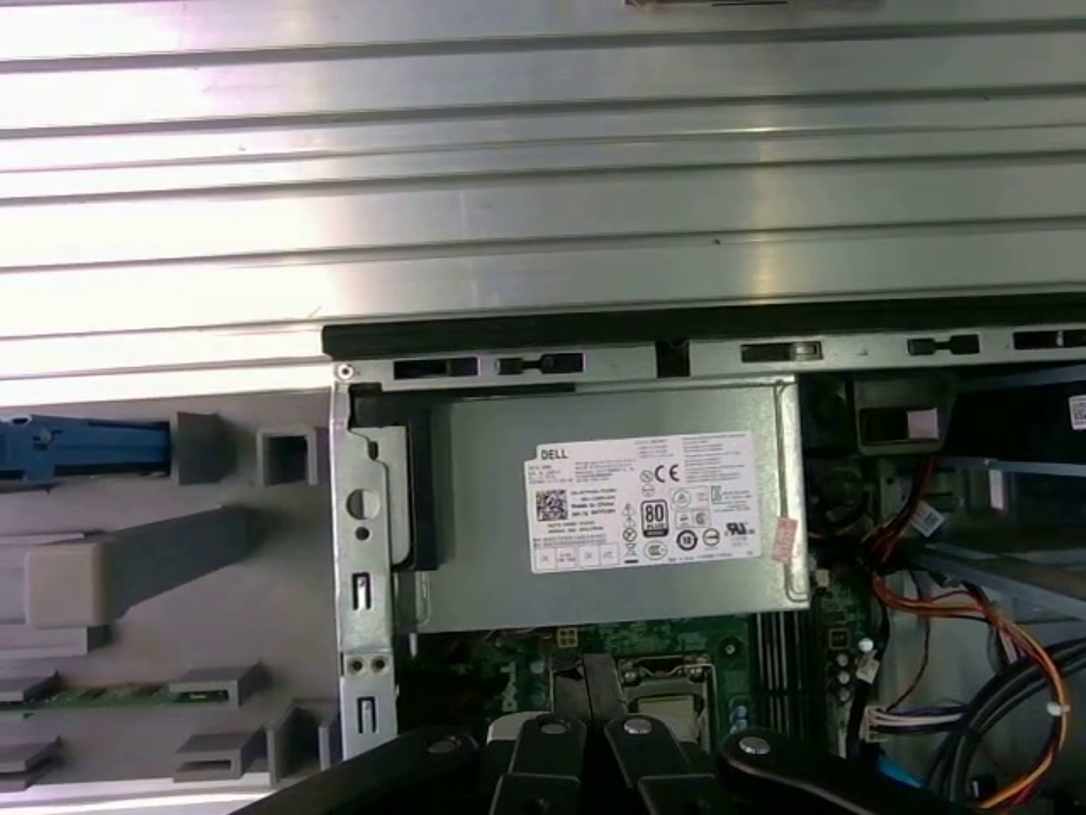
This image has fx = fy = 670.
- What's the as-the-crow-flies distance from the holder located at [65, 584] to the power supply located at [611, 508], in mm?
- about 191 millimetres
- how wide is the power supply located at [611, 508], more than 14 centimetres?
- nope
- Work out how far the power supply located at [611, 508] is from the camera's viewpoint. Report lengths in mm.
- about 223 millimetres
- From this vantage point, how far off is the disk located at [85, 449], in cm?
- about 27.4 centimetres
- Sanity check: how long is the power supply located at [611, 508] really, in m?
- about 0.121 metres
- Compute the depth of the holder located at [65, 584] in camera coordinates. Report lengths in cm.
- about 23.1 centimetres
